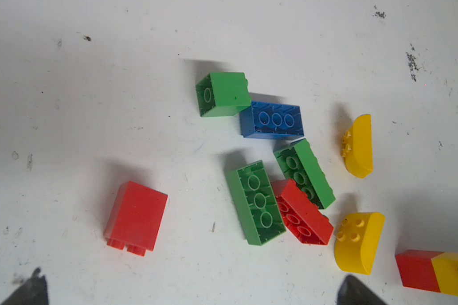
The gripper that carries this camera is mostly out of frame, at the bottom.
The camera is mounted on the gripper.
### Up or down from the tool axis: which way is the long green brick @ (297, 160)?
down

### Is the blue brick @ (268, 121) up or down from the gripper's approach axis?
down

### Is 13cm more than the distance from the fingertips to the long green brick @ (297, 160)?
no

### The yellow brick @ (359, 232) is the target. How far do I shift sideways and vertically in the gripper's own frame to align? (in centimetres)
17.1 right; 14.4 down

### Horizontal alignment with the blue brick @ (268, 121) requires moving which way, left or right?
right

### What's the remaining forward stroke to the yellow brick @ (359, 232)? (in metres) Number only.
0.160

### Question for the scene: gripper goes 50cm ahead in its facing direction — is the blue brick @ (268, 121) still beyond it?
no

